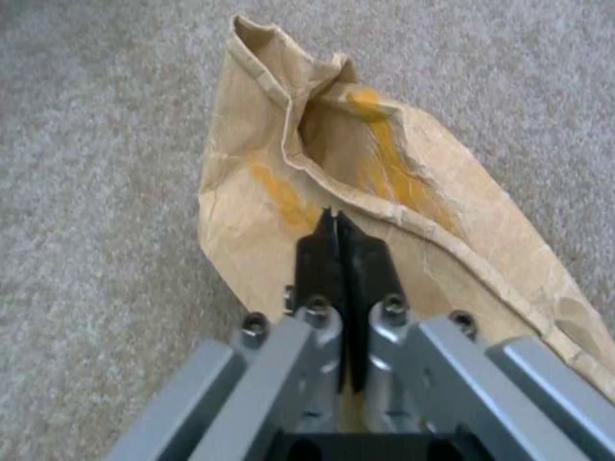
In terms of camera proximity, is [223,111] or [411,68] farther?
[411,68]

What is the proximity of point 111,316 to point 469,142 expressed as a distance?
9.23 inches

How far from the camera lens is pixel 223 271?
0.520ft

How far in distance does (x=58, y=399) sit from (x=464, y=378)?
18.8 cm

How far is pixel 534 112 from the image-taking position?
0.729 ft

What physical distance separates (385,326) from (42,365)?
0.180m

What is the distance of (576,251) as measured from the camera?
185mm

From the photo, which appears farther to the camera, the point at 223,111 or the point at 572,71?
the point at 572,71

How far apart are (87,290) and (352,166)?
15.8 cm

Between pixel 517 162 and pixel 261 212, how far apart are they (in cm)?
17.0

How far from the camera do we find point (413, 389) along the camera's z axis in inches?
3.30

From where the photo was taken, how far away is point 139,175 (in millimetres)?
199

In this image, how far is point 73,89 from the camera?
22.3 centimetres

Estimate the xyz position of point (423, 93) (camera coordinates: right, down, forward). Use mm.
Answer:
(83, -75, 226)

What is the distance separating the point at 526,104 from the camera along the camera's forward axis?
0.225 m

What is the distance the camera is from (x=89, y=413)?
0.510ft

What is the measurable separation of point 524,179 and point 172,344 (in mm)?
226

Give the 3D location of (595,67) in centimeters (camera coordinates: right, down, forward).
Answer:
(21.8, -9.3, 23.8)

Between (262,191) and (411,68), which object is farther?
(411,68)

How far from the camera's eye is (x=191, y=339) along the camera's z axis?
0.166 metres

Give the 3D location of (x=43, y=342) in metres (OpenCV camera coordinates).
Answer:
(-0.141, 0.045, 0.166)
